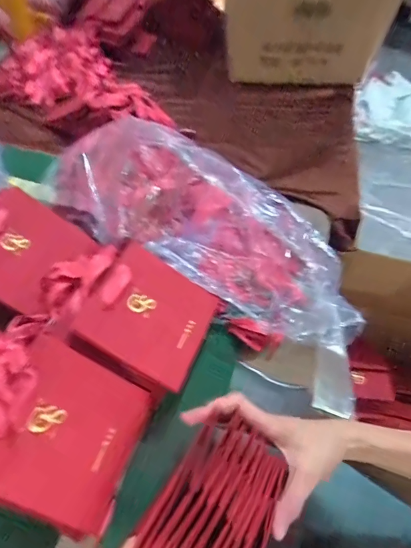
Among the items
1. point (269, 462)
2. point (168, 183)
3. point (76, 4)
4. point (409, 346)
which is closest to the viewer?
point (269, 462)

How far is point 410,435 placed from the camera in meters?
0.392

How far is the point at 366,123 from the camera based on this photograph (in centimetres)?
160.7

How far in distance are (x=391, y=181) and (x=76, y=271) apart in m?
1.424

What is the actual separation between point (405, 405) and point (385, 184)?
3.111ft

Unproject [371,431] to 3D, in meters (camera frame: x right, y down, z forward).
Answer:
(0.169, 0.161, 0.389)

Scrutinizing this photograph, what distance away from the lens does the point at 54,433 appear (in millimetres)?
373

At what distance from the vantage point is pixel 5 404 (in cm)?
34.9

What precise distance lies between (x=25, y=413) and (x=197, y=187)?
0.375m

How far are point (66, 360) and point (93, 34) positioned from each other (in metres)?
1.028

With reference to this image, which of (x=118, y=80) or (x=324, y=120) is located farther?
(x=118, y=80)

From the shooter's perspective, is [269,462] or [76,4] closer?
[269,462]

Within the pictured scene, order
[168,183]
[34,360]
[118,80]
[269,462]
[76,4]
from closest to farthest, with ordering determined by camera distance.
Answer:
[269,462], [34,360], [168,183], [118,80], [76,4]

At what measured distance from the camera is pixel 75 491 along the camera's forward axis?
368 mm

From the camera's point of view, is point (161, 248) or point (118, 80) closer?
point (161, 248)

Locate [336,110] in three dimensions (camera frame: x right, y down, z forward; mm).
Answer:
(285, -356, 827)

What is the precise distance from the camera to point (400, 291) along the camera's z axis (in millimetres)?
778

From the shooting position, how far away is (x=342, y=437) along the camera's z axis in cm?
37.7

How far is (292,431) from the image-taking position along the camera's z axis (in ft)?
1.219

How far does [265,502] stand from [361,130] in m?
1.671

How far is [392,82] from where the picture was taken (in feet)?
5.184

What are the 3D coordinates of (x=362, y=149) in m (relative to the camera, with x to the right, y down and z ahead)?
(0.631, -0.502, 1.535)

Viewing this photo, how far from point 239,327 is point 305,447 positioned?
0.193 metres
